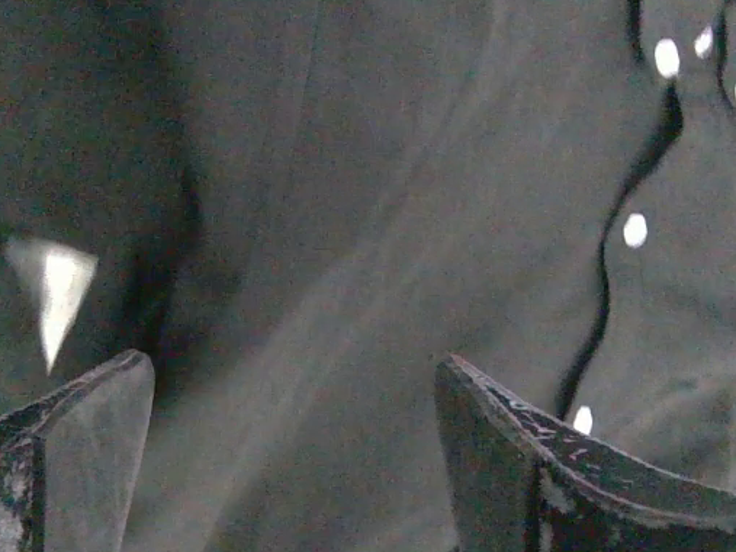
Which object lies further away from the lens, the spot at pixel (23, 467) or the spot at pixel (511, 273)?
Answer: spot at pixel (511, 273)
What's the camera depth reading for the spot at pixel (150, 514)? I need it in inches. Leave out the unit.
Answer: 7.8
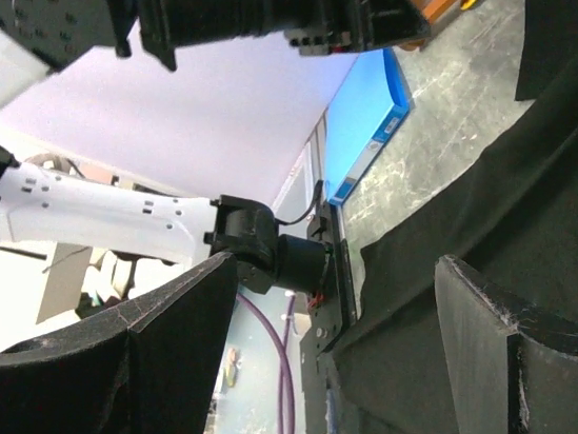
Which object lies further away from the lens, the spot at pixel (523, 258) or the spot at pixel (235, 223)?
Answer: spot at pixel (235, 223)
What's the camera depth reading for the spot at pixel (326, 138)? I need it in inches. Leave out the unit.
Answer: 26.8
